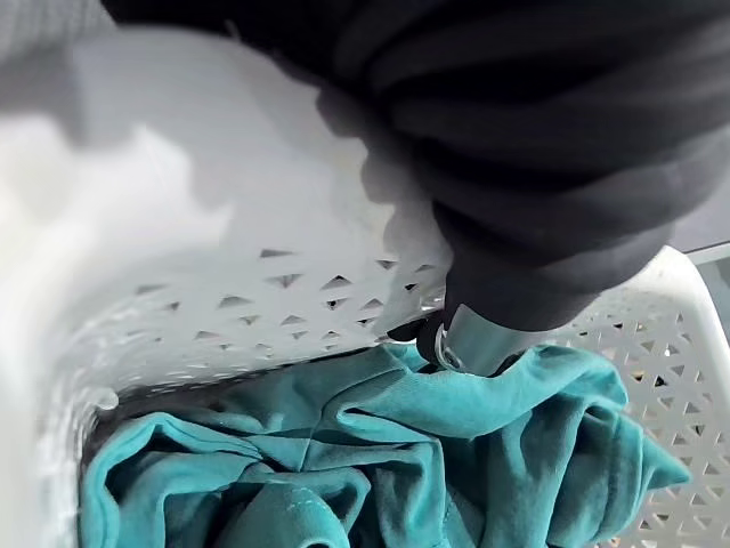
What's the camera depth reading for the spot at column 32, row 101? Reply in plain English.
The distance from the camera to the spot at column 32, row 101 is 0.040 m.
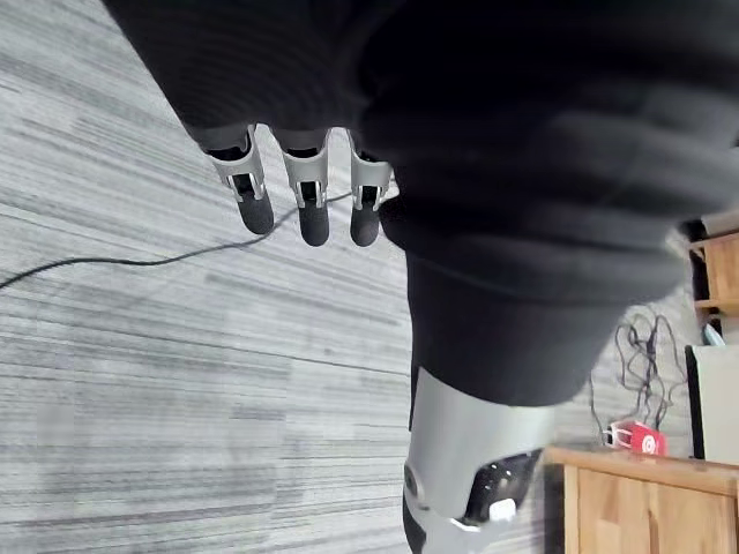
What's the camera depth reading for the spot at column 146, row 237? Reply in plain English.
The distance from the camera to the spot at column 146, row 237 is 0.566 m.
